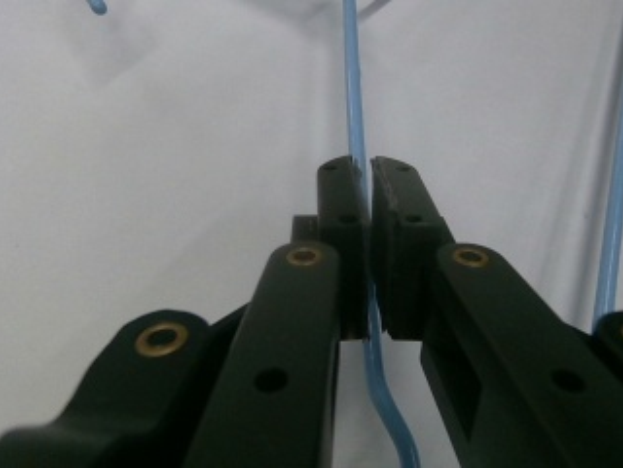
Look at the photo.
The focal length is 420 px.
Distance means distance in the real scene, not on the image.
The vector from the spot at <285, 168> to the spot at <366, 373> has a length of 2.6 in.
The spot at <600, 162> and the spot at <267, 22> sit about 5.0 in from each other.
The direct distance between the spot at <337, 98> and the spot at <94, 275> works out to 3.7 in.
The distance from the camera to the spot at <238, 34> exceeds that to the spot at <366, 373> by 1.7 in.
